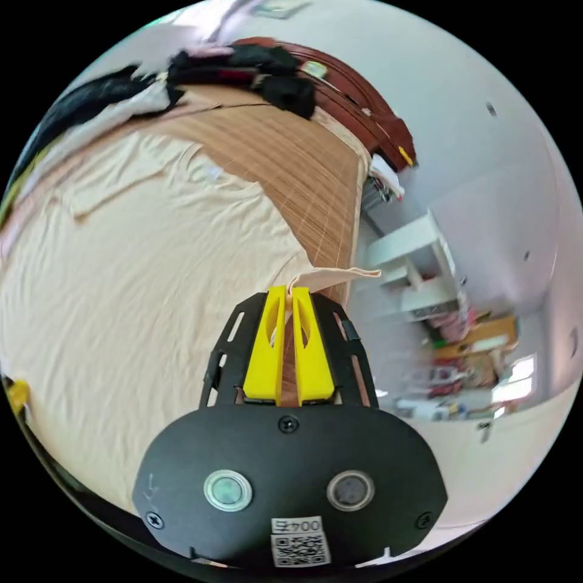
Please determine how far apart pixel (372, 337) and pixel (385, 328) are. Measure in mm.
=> 344 millimetres
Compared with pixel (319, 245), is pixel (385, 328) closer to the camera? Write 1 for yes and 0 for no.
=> 0
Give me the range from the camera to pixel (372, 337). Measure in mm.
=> 1648 millimetres
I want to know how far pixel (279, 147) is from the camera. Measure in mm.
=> 537 millimetres
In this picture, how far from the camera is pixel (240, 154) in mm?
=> 409 millimetres
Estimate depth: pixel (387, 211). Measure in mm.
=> 1943 millimetres
